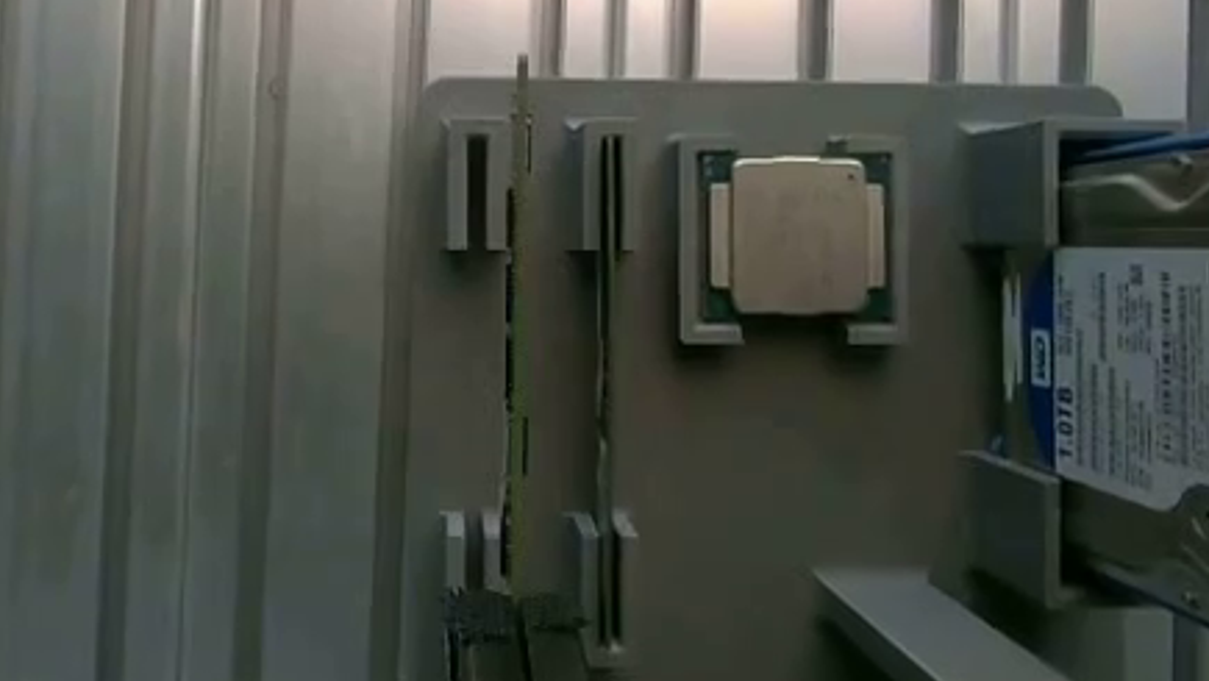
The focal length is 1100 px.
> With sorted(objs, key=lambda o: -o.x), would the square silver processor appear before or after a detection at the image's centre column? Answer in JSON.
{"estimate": "before"}
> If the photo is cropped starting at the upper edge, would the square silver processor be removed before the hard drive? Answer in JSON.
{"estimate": "yes"}
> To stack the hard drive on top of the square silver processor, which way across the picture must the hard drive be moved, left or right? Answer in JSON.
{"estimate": "left"}
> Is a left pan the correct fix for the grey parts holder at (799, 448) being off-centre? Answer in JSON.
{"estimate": "no"}
